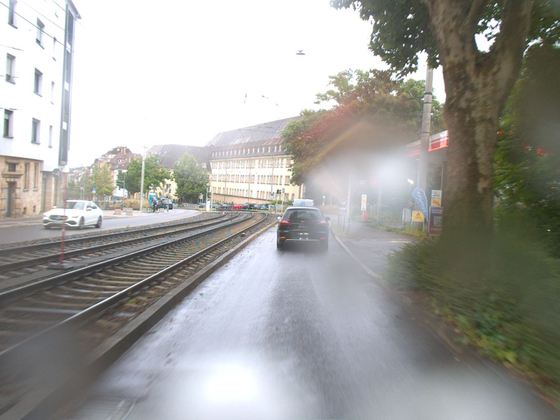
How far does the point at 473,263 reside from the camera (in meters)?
7.53

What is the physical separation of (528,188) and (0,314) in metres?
11.8

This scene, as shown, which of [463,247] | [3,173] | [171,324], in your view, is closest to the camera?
[171,324]

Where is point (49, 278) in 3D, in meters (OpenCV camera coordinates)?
(-3.88, 1.10, 9.96)

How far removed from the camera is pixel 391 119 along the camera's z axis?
5513cm

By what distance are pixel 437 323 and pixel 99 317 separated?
434 cm

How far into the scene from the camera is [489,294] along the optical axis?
6.18 metres

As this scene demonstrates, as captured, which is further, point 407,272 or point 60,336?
point 407,272

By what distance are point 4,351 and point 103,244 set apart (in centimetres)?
1502

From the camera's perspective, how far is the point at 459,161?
8.79m

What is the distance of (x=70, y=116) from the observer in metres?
50.4

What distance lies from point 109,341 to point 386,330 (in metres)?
3.23

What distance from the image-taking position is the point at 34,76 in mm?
37581

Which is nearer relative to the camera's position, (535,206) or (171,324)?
(171,324)

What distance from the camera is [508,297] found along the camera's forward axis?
6.09 metres

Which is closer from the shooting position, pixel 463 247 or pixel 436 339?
pixel 436 339

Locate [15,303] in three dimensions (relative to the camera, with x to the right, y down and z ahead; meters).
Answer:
(-3.75, 1.27, 8.43)

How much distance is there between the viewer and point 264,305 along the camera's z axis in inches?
344

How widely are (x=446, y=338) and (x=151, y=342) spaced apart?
3324 millimetres

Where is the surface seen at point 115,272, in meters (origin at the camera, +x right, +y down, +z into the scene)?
(-3.52, 1.27, 12.62)

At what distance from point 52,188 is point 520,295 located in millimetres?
44766

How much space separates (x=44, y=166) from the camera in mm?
41812

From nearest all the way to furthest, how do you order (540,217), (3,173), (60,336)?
(60,336), (540,217), (3,173)
